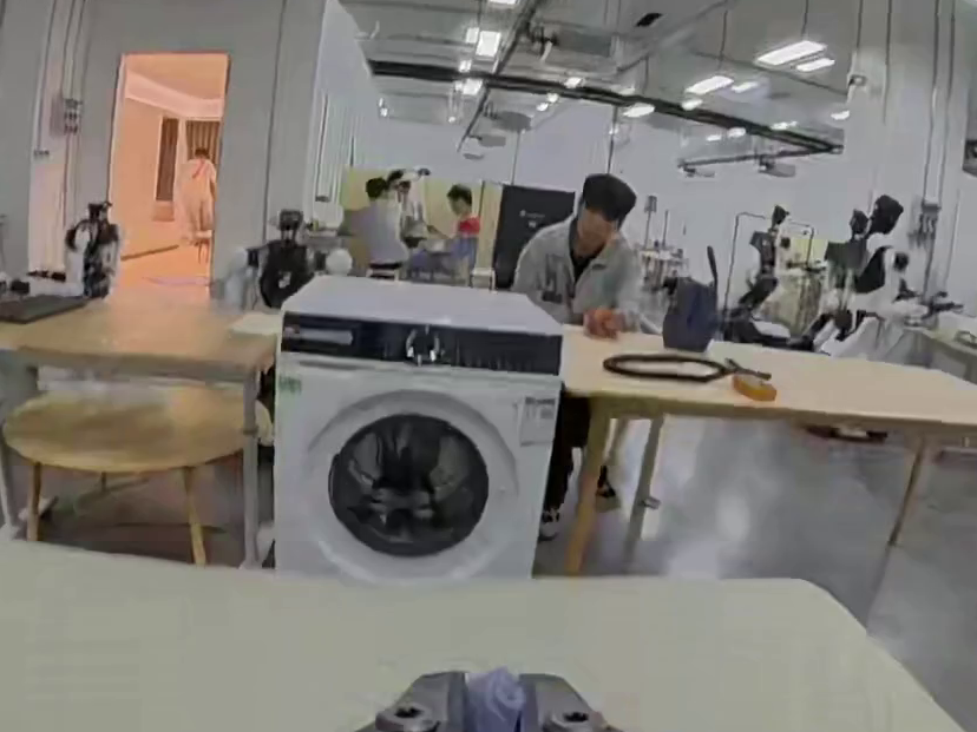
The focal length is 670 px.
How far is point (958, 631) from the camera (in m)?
1.826
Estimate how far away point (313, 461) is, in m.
1.376
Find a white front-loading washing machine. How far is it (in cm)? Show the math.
Pixel: (413, 393)
Endpoints: (276, 421), (551, 446)
Apparent size = √((551 - 276)² + (446 - 421)²) = 276 px
Actual size ≈ 57.8 cm
Depth = focal length × actual size / apparent size = 670 × 57.8 / 276 = 140.3 cm
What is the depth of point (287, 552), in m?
1.427
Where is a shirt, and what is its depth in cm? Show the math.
Pixel: (546, 274)
Endpoints: (515, 265), (640, 278)
Apparent size = √((640 - 515)² + (278 - 265)²) = 126 px
Actual size ≈ 46.8 cm
Depth = focal length × actual size / apparent size = 670 × 46.8 / 126 = 248.9 cm
